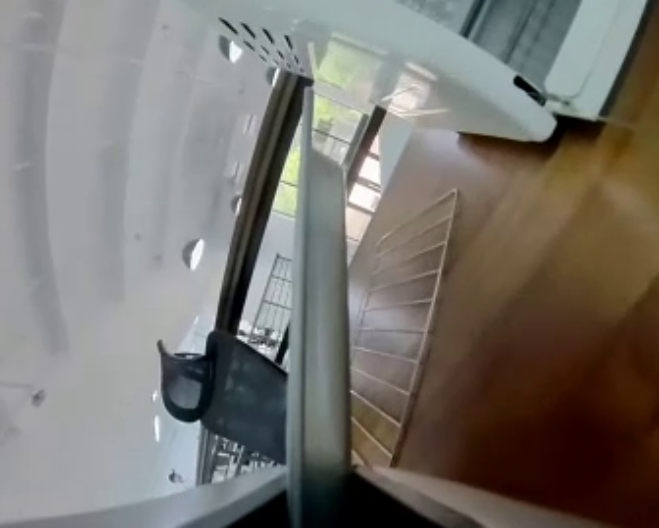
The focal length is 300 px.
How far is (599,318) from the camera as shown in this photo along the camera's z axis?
115 millimetres

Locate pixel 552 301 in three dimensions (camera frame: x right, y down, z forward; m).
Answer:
(0.130, 0.017, 0.148)

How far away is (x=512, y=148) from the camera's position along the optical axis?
0.23 meters

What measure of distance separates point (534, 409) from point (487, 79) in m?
0.19

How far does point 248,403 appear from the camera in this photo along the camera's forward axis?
0.77 meters

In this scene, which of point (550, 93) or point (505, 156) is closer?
point (550, 93)

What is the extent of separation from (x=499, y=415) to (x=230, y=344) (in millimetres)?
646

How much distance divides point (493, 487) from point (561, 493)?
4.7 centimetres

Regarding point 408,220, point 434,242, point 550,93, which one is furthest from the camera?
point 408,220

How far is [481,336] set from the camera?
0.640 feet

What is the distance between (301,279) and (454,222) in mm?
243

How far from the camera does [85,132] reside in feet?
9.55

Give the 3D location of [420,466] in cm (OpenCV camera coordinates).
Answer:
(7.5, 16.0, 19.7)

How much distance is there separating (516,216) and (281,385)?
0.65 m

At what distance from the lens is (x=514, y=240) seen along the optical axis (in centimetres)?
19.7

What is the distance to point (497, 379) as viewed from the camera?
16.5 centimetres

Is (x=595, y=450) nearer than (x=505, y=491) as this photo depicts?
Yes

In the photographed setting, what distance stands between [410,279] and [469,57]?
0.777 feet

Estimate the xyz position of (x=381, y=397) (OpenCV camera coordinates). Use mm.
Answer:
(59, 148, 304)

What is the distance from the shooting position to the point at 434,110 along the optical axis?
9.76 inches

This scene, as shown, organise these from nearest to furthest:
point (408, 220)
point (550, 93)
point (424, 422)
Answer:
point (550, 93) < point (424, 422) < point (408, 220)

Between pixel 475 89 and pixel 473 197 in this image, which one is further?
pixel 473 197

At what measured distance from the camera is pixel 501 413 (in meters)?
0.15
